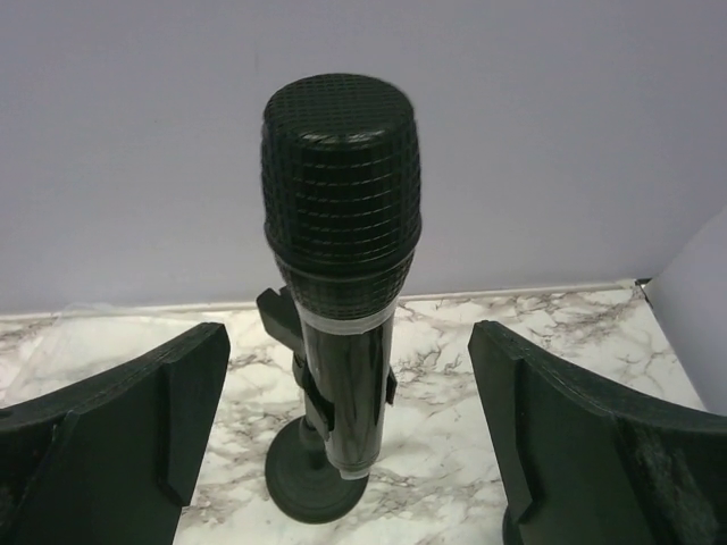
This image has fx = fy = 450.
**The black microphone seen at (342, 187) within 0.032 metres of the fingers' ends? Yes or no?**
No.

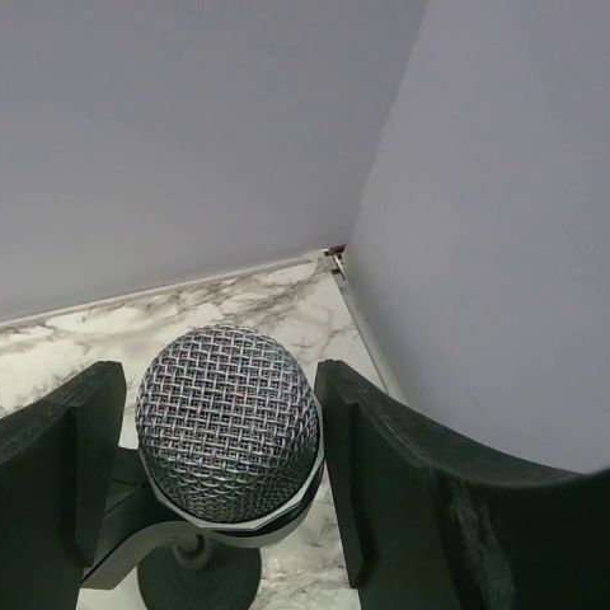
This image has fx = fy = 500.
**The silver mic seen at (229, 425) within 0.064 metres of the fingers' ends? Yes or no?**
Yes.

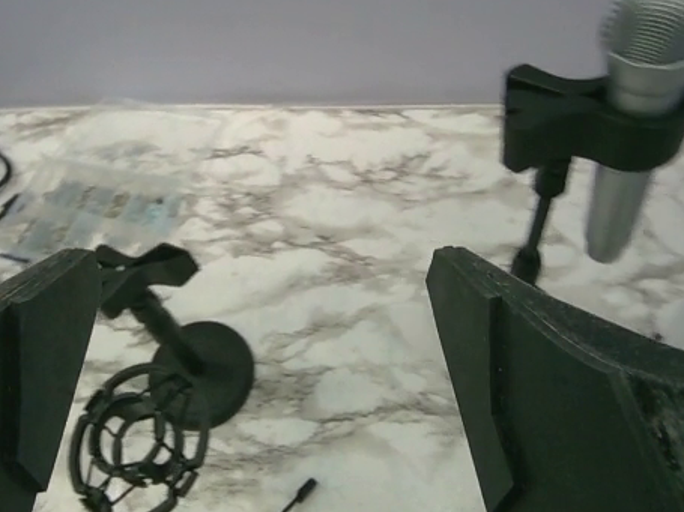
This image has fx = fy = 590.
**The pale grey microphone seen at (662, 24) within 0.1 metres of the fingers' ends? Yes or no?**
No.

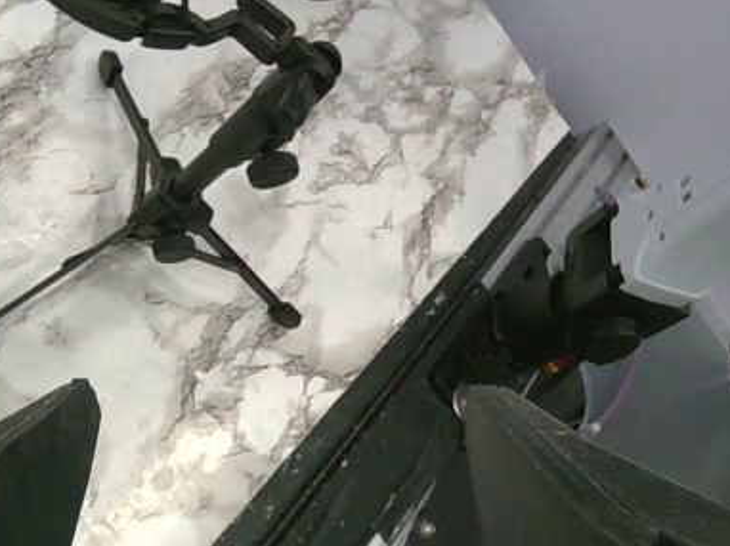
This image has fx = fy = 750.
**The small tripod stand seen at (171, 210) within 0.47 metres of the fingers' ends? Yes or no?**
Yes.

